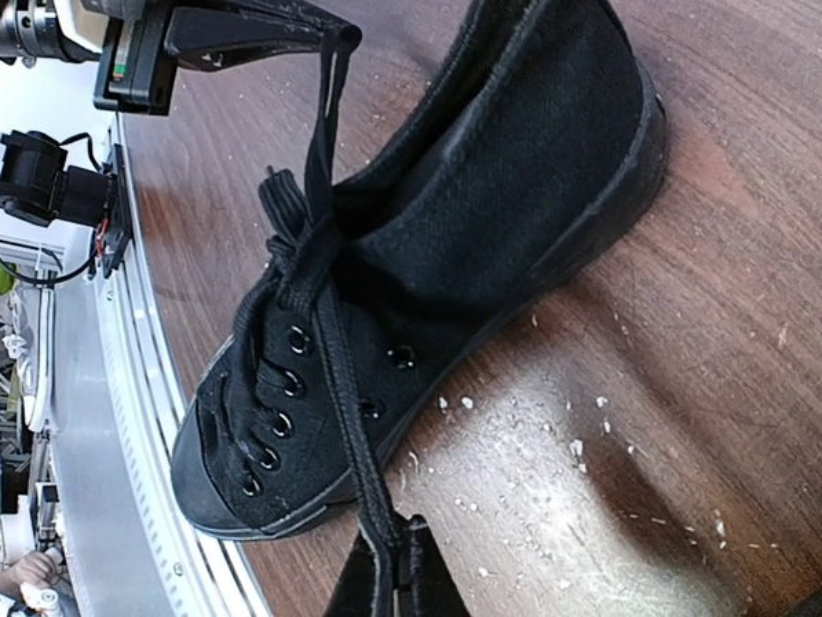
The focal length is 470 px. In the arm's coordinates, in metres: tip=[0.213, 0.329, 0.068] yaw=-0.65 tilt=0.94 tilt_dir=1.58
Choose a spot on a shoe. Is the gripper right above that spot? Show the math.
Shoe: pixel (523, 165)
Spot straight below the gripper: (513, 492)
Gap right in the image ≈ 0.034 m
Gap up in the image ≈ 0.077 m
Image right, in the arm's axes = (cos(yaw), sin(yaw)) = (cos(-0.65), sin(-0.65)) = (0.796, -0.605)
Image up, in the arm's axes = (-sin(yaw), cos(yaw)) = (0.605, 0.796)
Move = gap right · image right + gap up · image up = 0.034 · (0.796, -0.605) + 0.077 · (0.605, 0.796) = (0.074, 0.041) m
Target = tip + move = (0.213, 0.329) + (0.074, 0.041) = (0.287, 0.370) m
Length of the move = √(0.074² + 0.041²) = 0.085 m
Lined up (within 0.02 m)? 0.085 ≥ 0.02, so no
